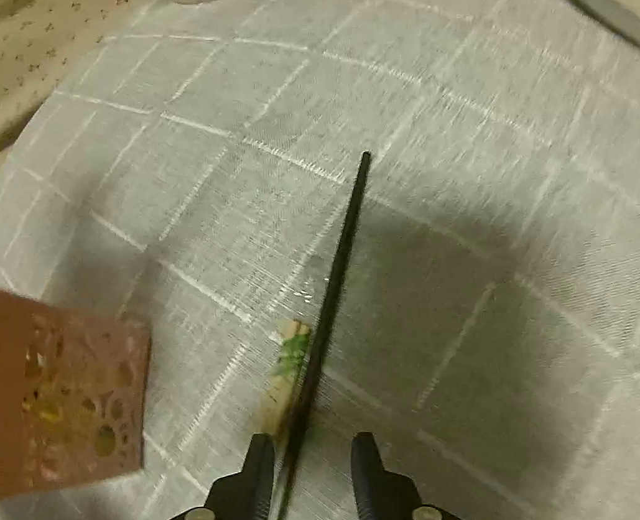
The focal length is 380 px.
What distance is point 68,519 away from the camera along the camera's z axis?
5.58 inches

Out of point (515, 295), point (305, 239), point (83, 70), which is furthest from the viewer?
point (83, 70)

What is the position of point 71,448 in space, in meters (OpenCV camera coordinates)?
(-0.093, 0.064, 0.107)

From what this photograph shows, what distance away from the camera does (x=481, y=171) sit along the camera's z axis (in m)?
0.155

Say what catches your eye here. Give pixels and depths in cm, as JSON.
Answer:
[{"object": "black chopstick", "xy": [334, 289], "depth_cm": 15.1}]

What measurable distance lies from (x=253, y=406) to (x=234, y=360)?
0.021 m

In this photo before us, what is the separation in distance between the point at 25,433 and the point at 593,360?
20.8 cm

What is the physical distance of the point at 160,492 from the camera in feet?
0.451

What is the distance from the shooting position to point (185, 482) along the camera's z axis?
5.39 inches

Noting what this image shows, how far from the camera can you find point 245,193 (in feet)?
0.574

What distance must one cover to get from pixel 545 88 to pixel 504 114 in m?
0.037

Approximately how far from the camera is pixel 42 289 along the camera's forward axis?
0.629 ft

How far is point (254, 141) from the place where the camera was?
0.605 ft

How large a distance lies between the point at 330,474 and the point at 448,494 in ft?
0.151

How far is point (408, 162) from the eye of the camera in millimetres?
163

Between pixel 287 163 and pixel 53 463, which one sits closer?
pixel 53 463

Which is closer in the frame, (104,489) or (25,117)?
(104,489)

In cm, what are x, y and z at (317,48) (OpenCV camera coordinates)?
(-0.1, -12.5, 20.0)
